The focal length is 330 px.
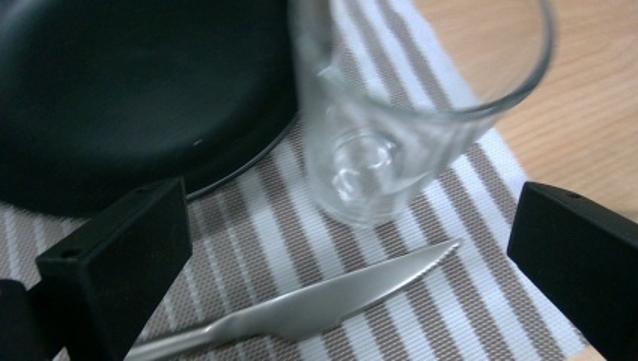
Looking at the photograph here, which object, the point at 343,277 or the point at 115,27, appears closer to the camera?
the point at 343,277

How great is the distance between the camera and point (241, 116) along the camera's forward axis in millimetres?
177

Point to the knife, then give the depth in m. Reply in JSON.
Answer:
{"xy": [316, 306], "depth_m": 0.152}

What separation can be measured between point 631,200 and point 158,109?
27.0 cm

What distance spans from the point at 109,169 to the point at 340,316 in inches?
5.41

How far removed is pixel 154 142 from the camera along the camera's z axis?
0.18 m

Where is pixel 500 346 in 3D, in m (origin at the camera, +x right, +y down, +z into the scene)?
(0.085, 0.078, 0.153)

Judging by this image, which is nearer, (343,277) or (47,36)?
(343,277)

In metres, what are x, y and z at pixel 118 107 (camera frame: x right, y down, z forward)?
(-0.114, -0.042, 0.184)

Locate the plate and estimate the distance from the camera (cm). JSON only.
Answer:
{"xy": [128, 91], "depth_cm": 18.8}

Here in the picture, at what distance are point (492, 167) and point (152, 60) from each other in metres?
0.21

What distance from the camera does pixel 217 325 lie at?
5.77 inches

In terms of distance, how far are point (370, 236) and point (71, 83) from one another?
19.2 cm

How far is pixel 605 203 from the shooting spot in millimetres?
179

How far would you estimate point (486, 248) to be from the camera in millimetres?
169

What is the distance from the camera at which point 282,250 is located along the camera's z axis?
165mm

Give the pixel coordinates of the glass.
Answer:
[391, 119]

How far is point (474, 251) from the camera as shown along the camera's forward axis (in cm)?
16.8

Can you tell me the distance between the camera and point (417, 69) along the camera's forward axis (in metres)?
0.21

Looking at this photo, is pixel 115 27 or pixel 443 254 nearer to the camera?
pixel 443 254
